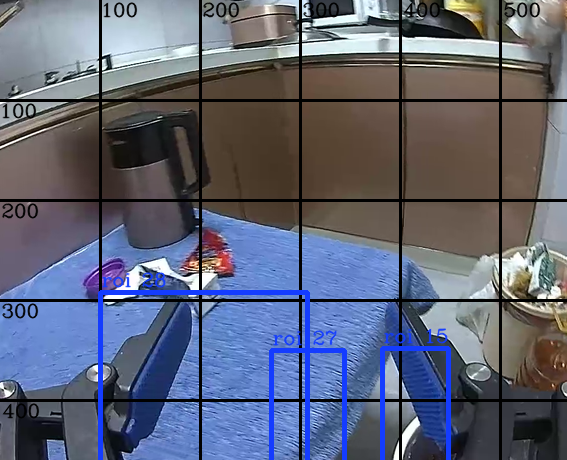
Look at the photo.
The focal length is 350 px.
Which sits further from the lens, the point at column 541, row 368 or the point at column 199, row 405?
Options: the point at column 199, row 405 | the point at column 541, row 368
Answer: the point at column 541, row 368
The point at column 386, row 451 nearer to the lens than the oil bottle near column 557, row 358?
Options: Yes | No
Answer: No
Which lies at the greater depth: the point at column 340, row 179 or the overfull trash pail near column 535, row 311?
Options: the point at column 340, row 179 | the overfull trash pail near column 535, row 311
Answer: the point at column 340, row 179
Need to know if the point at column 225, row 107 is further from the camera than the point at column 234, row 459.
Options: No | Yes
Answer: Yes
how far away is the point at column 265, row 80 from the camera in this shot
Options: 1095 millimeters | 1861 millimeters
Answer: 1095 millimeters
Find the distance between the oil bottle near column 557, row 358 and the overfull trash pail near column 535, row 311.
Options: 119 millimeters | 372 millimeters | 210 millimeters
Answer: 119 millimeters
